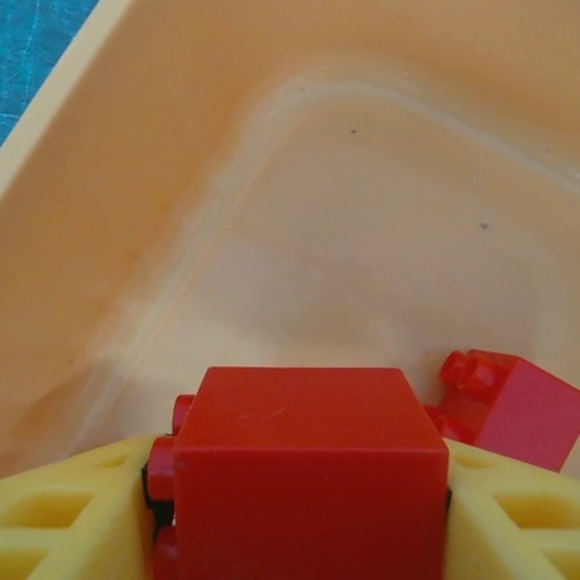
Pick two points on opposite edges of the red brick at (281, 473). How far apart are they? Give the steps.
Real size ≈ 3.7 cm
Edge pixels: (173, 473), (447, 473)
Size in pixels = 447 − 173 = 274 px
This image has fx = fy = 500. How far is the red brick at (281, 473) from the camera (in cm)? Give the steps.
Depth = focal length × real size ÷ size in pixels = 500 × 3.7 ÷ 274 = 6.8 cm
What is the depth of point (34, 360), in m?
0.114
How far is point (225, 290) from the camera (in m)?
0.144
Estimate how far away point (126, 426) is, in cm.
14.1
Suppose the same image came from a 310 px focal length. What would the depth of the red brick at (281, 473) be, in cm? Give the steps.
Depth = focal length × real size ÷ size in pixels = 310 × 3.7 ÷ 274 = 4.2 cm
